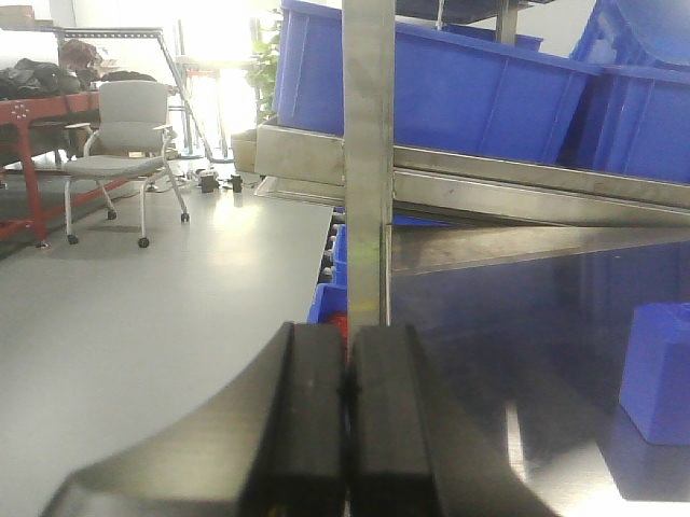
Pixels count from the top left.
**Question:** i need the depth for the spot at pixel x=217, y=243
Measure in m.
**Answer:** Close to 2.622 m.

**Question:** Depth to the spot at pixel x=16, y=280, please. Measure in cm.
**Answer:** That's 224.1 cm.

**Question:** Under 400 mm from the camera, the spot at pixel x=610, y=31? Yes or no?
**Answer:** No

